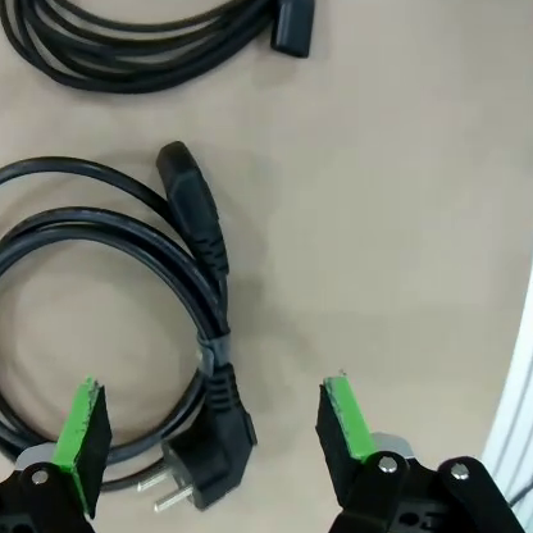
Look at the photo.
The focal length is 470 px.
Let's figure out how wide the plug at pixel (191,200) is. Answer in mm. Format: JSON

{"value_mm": 18}

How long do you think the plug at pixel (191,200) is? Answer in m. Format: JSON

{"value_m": 0.060}

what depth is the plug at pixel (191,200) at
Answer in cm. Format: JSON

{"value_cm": 18.5}

